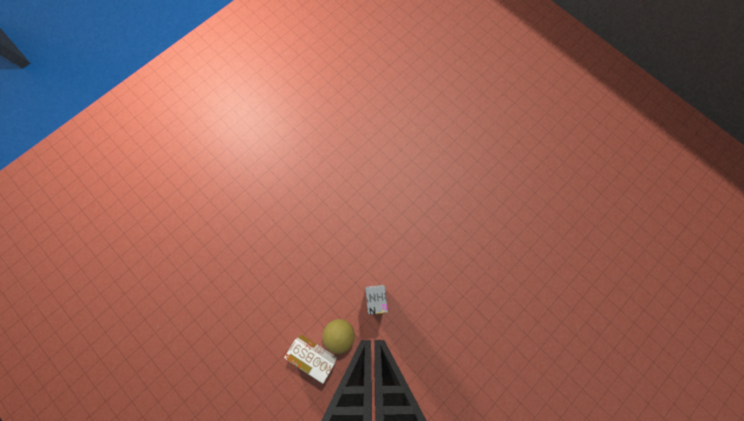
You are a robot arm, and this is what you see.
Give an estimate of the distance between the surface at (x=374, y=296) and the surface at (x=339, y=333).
84 mm
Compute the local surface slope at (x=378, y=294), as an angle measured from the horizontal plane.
0 deg
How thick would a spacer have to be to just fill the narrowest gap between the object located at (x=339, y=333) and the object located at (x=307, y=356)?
7 mm
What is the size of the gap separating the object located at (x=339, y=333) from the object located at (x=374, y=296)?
33 mm
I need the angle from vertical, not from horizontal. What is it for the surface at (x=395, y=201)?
90 deg
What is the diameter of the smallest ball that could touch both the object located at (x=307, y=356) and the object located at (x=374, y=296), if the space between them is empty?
84 mm
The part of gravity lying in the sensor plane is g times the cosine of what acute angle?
77 deg
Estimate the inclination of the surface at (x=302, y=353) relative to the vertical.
90 deg
